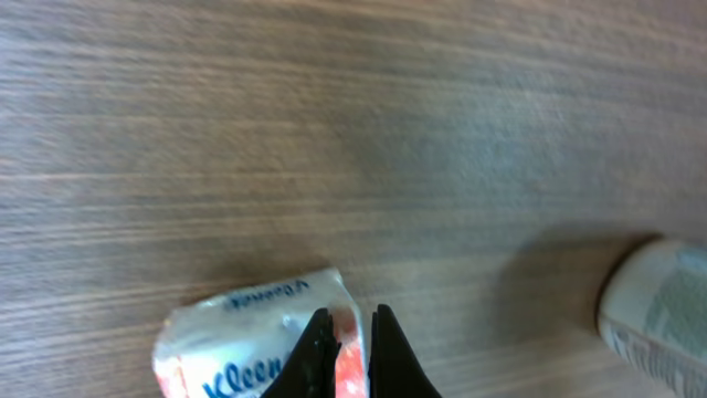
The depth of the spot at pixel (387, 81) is 4.4 inches.
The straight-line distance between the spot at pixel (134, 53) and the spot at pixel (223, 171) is 1.4 inches.
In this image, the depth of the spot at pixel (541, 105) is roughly 5.2 inches.
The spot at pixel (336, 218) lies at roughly 4.6 inches from the camera.
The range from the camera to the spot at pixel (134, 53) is 3.5 inches.
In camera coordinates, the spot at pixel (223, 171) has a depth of 4.0 inches.
